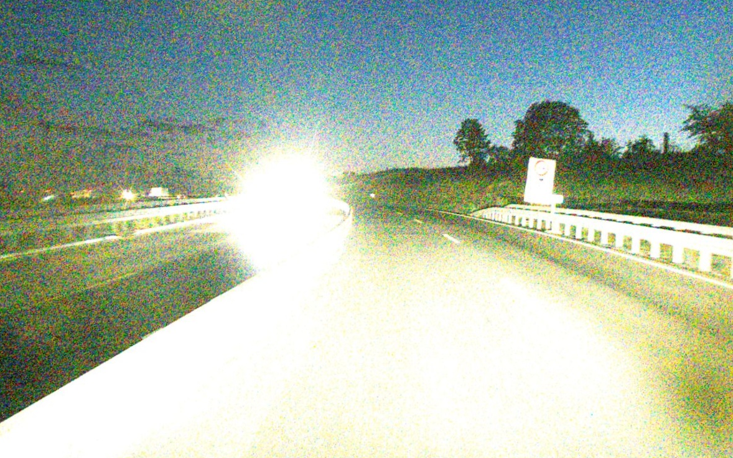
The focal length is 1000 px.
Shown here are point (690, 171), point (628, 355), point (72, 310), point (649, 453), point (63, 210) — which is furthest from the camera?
point (690, 171)

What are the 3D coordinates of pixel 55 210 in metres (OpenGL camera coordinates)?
(-7.94, 0.48, -26.41)

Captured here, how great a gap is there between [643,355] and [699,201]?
120 feet

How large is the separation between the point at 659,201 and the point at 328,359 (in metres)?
42.5

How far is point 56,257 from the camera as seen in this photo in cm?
2304

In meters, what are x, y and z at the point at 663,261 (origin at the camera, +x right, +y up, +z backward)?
(6.98, -0.73, -23.23)

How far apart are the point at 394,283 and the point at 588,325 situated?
5458mm

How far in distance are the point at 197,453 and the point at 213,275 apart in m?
12.2

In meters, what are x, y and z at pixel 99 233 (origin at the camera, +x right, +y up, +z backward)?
(-8.52, -0.10, -33.08)

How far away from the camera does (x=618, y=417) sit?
22.5 ft

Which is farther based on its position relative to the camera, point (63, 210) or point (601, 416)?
point (63, 210)

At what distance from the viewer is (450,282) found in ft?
55.8

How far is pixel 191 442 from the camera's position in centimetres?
633

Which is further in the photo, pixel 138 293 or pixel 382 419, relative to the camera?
pixel 138 293

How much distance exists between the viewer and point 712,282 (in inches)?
674

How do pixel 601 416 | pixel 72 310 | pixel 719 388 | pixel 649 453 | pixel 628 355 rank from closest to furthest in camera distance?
pixel 649 453 < pixel 601 416 < pixel 719 388 < pixel 628 355 < pixel 72 310

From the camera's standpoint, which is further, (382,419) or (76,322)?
(76,322)

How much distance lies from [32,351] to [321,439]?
4499mm

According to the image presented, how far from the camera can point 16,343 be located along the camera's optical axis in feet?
33.8

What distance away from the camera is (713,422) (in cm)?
667

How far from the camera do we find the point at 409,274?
18268mm

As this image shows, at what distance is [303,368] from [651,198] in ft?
149

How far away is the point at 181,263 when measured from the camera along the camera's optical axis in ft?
68.7
